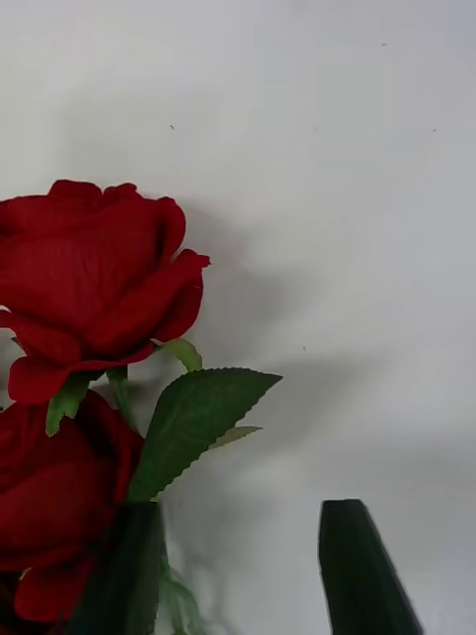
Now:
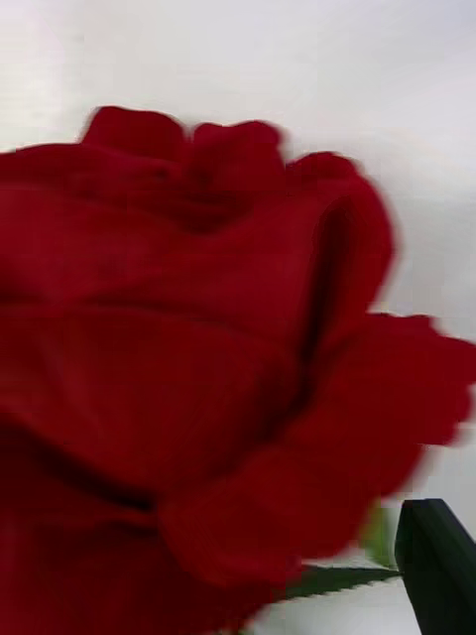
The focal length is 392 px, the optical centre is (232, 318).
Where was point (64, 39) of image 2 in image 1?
[68, 143]
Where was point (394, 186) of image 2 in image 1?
[227, 219]
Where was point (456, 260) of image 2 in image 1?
[262, 259]
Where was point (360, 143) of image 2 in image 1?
[209, 198]
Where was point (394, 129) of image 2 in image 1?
[224, 191]
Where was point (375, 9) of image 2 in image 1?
[211, 139]
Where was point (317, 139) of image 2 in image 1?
[189, 195]
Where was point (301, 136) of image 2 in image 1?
[181, 193]
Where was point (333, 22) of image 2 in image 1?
[193, 143]
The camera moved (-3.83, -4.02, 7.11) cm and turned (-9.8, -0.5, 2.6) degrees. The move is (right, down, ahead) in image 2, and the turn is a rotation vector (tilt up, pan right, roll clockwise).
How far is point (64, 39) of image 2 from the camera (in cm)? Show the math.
Same point in image 1: (68, 143)
Lens distortion: too large to triangulate
Depth ≈ 8.5 cm
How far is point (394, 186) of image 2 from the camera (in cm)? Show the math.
Same point in image 1: (227, 219)
Lens distortion: small
Corrected for the turn = (227, 219) rotated by (9.8, 0.5, -2.6) degrees = (224, 144)
Disparity in x = 224 − 394 = -170 px
Pixels from centre = 224 − 232 = -8 px
Depth = (focal length × move right − pixels from centre × move ahead) / disparity = (392 × (-3.83) − (-8) × 7.11) / (-170) = (-1501.36 − (-56.88)) / (-170) = -1444.48 / (-170) = 8.5 cm
